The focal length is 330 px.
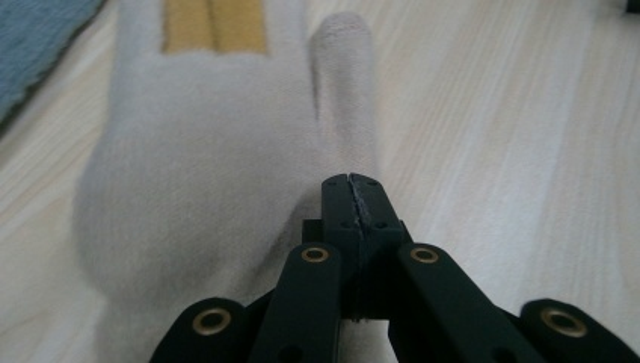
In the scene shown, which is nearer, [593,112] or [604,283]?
[604,283]

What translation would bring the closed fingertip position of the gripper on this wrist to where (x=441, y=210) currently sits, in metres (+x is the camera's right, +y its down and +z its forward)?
(0.035, 0.003, 0.007)

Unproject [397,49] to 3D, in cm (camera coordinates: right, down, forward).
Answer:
(3.5, -5.9, 14.6)

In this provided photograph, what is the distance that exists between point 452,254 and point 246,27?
0.115m

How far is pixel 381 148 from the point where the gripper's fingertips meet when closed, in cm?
2.6

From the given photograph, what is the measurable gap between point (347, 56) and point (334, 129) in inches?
1.40

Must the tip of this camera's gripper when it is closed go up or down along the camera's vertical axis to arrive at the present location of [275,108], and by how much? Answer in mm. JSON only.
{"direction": "up", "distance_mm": 32}

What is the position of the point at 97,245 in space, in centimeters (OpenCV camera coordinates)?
(-6.1, 1.8, 9.0)

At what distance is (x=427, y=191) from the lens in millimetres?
122

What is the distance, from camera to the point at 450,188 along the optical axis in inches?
4.86

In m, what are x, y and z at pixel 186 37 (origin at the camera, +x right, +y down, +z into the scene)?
(-0.050, -0.054, 0.122)

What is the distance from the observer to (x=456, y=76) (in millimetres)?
143

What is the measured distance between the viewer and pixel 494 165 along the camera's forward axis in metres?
0.128

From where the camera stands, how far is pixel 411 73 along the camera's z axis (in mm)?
141

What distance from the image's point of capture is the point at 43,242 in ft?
0.352

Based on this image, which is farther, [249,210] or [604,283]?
[604,283]

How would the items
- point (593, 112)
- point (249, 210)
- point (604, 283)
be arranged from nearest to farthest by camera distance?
point (249, 210)
point (604, 283)
point (593, 112)

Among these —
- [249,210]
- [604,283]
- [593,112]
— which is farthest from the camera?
[593,112]

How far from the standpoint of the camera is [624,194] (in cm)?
12.7

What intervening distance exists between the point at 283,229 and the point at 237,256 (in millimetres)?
14

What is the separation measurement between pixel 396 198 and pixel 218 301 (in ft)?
0.255

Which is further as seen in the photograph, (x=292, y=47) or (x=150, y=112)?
(x=292, y=47)

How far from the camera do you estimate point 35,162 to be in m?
0.116

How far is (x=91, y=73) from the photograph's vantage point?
0.431ft

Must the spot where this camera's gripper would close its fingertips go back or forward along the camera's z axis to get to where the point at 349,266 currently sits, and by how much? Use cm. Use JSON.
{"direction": "back", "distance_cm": 3.7}

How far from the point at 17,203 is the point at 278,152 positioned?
0.304 ft

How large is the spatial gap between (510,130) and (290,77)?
0.302 ft
